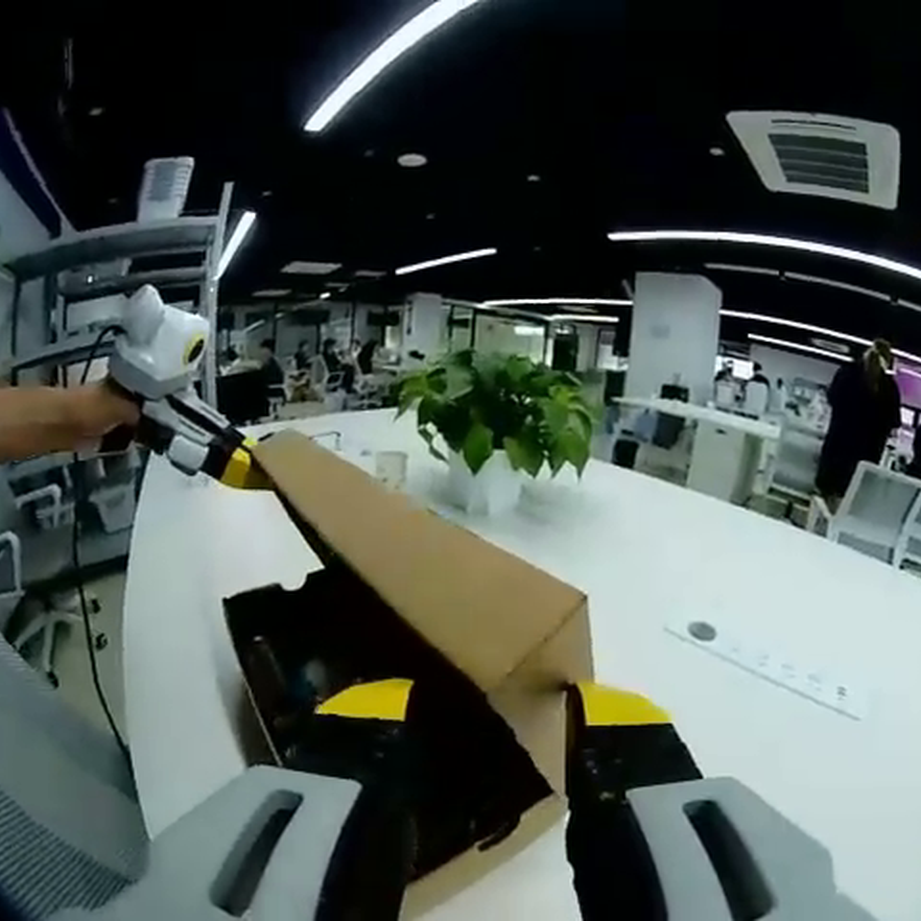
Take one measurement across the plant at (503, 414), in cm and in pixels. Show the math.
Actual size ≈ 35.2 cm
Edge pixels: (399, 403), (594, 425)
Apparent size = √((594 - 399)² + (425 - 403)²) = 196 px
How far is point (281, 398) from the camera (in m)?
4.827
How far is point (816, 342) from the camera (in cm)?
454.8
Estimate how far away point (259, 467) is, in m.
0.273
